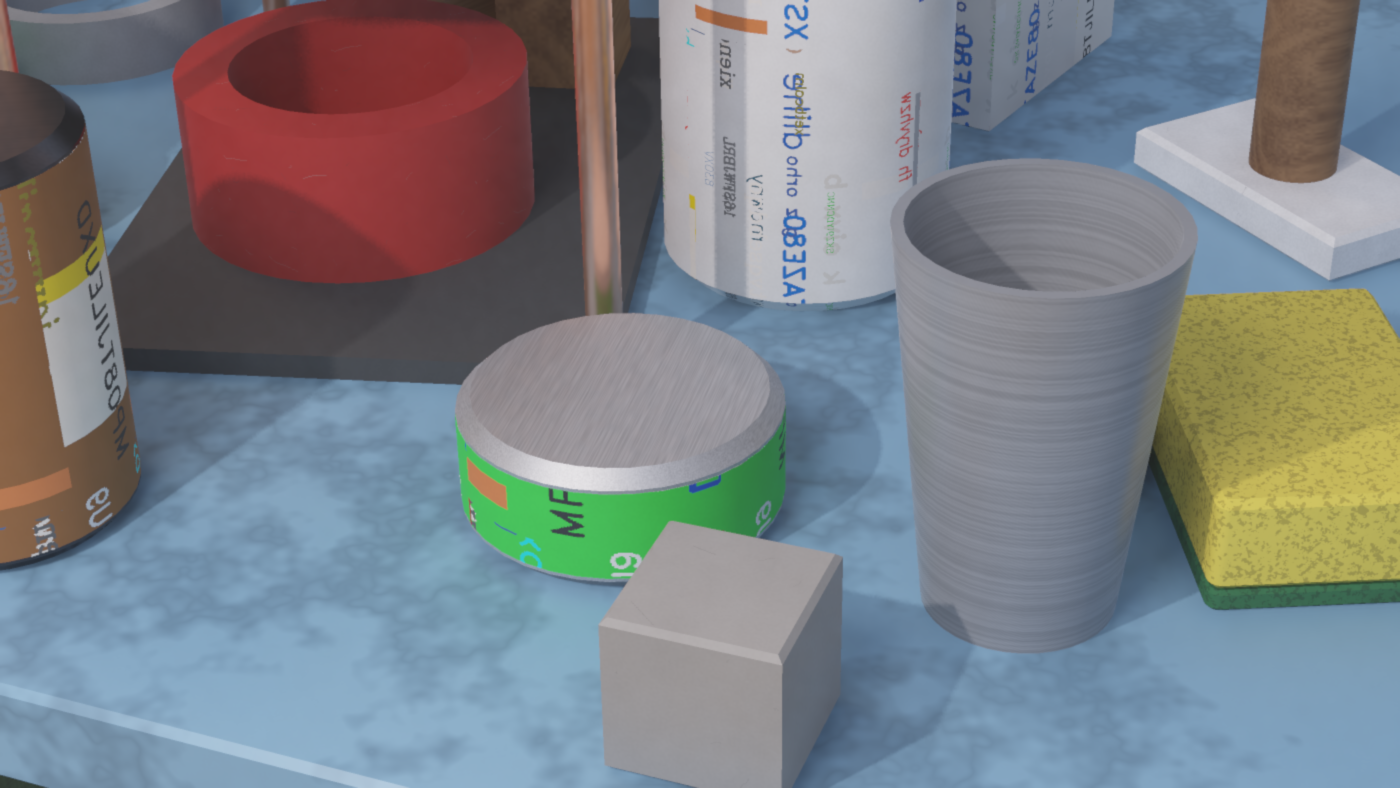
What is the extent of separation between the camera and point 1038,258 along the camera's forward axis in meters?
0.572

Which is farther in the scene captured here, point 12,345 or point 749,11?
point 749,11

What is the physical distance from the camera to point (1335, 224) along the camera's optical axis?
724 mm

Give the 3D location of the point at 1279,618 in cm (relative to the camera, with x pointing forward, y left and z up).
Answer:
(57.8, -14.1, -5.5)

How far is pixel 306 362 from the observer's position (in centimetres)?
68.0

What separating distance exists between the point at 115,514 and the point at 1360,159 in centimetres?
40.7

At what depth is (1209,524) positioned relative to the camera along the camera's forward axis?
57.4 cm

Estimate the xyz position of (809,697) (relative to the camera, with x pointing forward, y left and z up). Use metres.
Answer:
(0.526, -0.024, -0.067)

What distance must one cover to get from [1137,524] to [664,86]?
0.649 feet

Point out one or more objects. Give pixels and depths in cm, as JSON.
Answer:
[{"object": "sponge", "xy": [1284, 448], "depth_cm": 58.5}, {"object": "cube", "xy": [721, 659], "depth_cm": 50.5}]

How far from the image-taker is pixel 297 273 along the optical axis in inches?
28.19

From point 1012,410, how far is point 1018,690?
0.073 m

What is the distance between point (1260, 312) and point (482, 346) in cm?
21.8

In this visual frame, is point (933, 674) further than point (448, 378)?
No

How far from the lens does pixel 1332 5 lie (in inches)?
28.24

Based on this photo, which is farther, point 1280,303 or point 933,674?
point 1280,303

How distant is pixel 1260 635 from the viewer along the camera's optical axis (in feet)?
1.879

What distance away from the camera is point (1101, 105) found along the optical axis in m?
0.836
